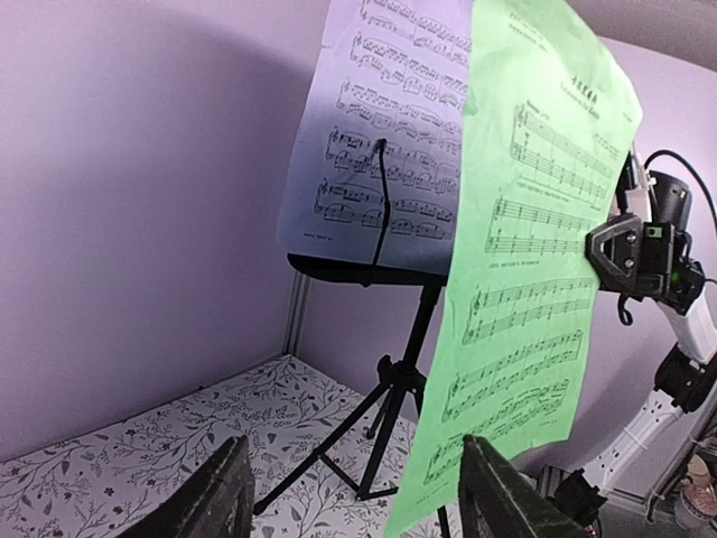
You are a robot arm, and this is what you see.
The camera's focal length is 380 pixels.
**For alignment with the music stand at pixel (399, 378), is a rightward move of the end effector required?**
yes

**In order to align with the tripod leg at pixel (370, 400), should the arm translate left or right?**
right

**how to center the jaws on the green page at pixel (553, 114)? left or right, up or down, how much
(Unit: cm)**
10.0 cm to the right and 8.4 cm up

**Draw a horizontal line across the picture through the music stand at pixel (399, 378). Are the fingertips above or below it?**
below

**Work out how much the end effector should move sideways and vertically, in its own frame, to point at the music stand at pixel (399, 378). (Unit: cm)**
5.7 cm to the right and 25.8 cm down

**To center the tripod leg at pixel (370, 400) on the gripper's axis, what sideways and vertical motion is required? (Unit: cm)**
1.9 cm to the right and 29.2 cm down

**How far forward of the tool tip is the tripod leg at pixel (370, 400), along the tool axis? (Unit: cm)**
approx. 30.4 cm

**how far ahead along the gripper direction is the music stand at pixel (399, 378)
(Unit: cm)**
approx. 31.2 cm

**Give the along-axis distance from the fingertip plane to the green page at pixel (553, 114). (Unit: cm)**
approx. 12.1 cm

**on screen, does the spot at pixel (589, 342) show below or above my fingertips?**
above

